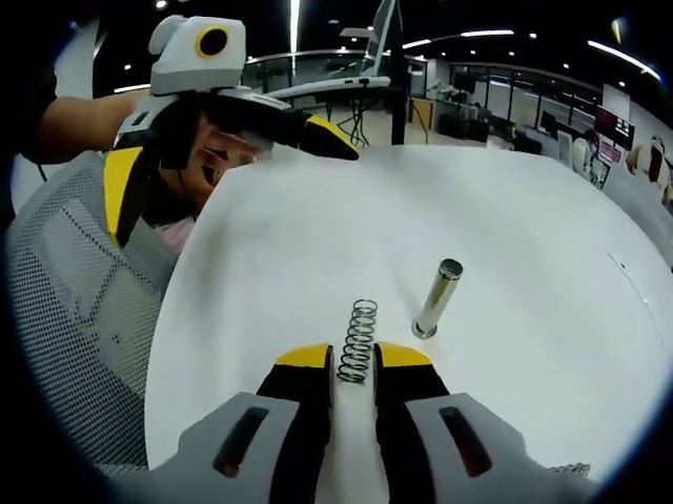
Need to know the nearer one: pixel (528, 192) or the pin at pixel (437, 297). pin at pixel (437, 297)
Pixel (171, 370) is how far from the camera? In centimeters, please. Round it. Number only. 10
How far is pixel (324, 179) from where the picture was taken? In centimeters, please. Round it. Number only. 32
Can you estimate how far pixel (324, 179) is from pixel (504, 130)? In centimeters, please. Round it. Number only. 584
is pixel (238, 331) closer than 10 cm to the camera no
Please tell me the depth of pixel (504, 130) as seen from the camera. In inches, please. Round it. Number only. 148
